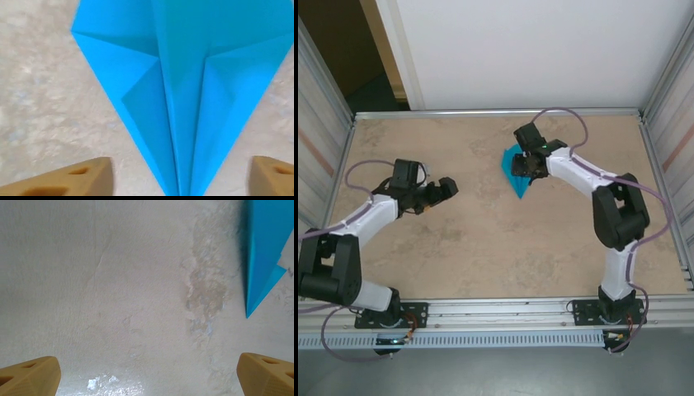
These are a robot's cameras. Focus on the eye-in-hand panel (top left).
### how far should the hand go to the side and up or down to be in front of the paper plane seen at (181, 40)
In cm, please.
left 0.1 cm, then up 1.7 cm

### How far away does the paper plane seen at (181, 40) sit from the point where this was shot?
A) 15.2 cm
B) 26.2 cm
A) 15.2 cm

